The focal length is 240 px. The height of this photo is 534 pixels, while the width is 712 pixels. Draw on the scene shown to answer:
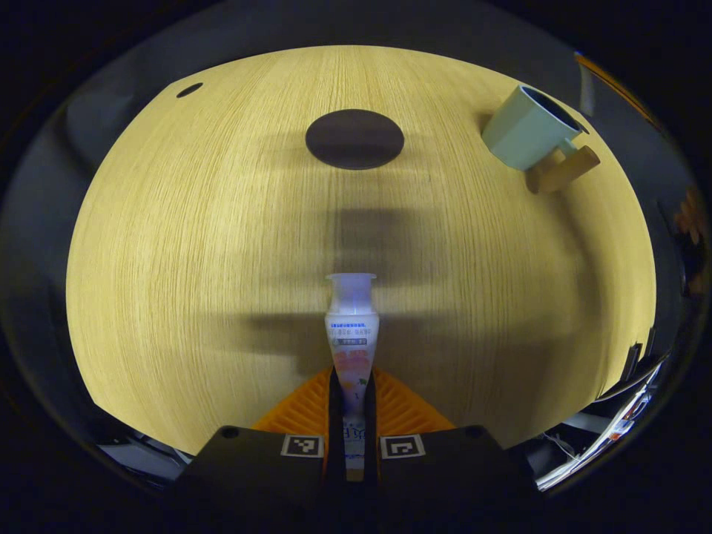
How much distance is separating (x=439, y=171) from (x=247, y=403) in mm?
291

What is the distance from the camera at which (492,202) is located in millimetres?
195

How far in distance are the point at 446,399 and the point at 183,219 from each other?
302 millimetres

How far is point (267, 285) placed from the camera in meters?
0.173

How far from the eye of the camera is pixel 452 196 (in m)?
0.193

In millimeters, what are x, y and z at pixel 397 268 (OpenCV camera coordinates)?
(31, 2, 178)

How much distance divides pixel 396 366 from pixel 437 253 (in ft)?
0.349

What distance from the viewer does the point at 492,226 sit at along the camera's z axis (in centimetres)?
19.0

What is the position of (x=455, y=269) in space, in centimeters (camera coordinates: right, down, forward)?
(8.1, 0.2, 18.1)

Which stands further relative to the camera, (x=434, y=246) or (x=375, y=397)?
(x=434, y=246)

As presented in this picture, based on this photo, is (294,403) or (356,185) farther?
(356,185)

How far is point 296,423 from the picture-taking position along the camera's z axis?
73mm

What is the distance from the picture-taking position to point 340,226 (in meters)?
0.183

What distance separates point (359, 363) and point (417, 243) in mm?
116

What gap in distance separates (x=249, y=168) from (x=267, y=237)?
0.277 feet

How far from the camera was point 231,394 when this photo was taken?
0.155m

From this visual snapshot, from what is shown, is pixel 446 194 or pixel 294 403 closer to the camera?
pixel 294 403

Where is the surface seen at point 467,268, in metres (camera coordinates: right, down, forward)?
(0.093, 0.001, 0.182)

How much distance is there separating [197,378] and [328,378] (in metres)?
0.142

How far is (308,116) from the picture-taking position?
0.659 ft

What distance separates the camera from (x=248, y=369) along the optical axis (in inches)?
6.30
